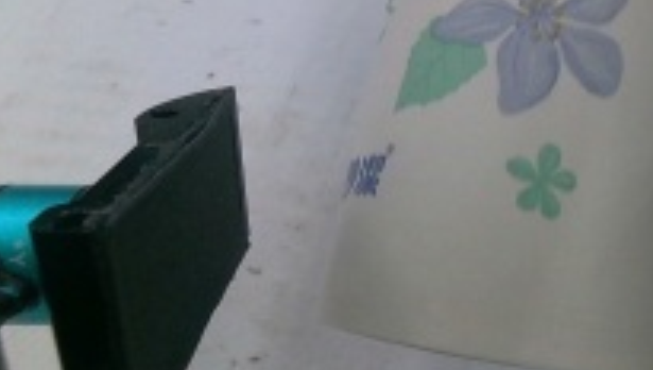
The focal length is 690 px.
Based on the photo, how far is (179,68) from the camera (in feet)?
0.903

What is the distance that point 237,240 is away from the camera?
108 millimetres

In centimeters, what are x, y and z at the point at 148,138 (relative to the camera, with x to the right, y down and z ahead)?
(-2.3, -0.6, 9.5)

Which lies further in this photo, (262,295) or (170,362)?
(262,295)

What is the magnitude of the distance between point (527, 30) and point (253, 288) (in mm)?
149

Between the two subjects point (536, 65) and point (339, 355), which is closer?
point (536, 65)

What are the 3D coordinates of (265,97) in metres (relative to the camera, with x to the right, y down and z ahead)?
(-0.022, -0.033, 0.263)

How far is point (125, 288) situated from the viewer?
7.6cm

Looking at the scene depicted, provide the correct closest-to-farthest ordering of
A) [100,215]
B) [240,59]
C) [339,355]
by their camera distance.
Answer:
[100,215] < [339,355] < [240,59]

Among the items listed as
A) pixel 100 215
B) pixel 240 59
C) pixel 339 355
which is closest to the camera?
pixel 100 215

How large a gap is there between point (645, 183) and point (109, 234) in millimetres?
66

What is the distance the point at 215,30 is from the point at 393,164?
0.677 feet

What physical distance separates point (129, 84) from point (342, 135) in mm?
85

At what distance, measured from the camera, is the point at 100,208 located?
7.7 centimetres

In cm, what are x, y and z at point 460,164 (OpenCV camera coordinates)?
(1.8, -0.3, 9.0)

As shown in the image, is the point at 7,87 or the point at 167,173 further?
the point at 7,87

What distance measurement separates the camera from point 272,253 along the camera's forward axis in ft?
0.743

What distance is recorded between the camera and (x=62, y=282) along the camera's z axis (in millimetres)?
75

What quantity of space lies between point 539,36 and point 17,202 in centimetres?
6.7

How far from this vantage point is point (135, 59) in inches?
11.03

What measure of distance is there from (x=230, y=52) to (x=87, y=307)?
0.213 metres

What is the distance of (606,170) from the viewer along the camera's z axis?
87 millimetres

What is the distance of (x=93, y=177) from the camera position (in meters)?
0.250
